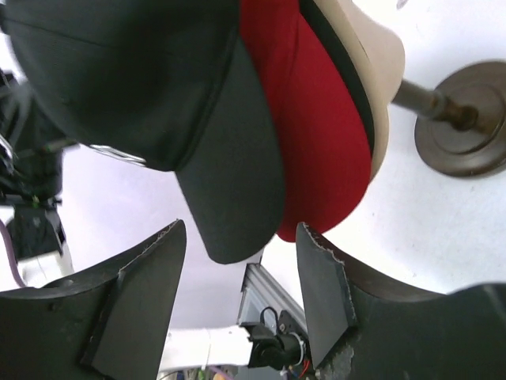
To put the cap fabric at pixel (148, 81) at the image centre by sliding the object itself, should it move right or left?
right
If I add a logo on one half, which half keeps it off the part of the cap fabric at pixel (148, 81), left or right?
right
